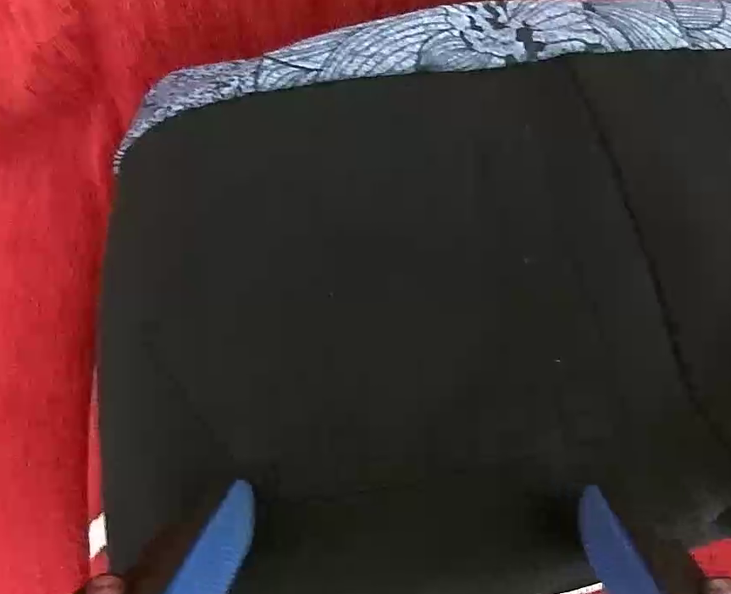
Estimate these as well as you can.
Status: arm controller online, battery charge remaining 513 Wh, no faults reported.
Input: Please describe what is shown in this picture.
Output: A dark piece of fabric with a patterned blue-grey edge lies on red cloth, with two gripper fingers visible at the bottom of the view.
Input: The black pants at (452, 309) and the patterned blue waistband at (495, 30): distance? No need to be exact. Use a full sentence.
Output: The patterned blue waistband at (495, 30) lies at a distance from the black pants at (452, 309) of about 105mm.
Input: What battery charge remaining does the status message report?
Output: The remaining battery charge is 513 Wh.
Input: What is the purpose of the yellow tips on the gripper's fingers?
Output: The tips are blue, not yellow.
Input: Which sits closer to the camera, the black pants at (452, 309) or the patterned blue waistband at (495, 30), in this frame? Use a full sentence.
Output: For the black pants at (452, 309) versus the patterned blue waistband at (495, 30), closer to the camera is the black pants.
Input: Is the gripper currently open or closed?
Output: It is open.
